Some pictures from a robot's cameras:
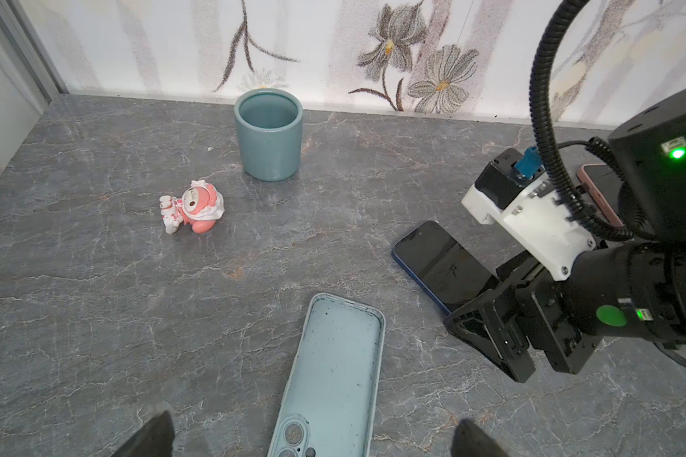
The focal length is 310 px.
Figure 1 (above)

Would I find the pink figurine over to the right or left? left
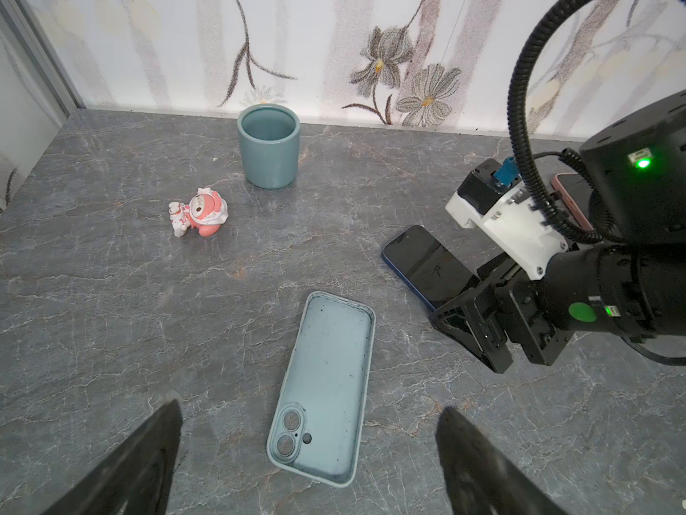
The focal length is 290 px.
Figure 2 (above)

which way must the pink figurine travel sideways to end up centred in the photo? right
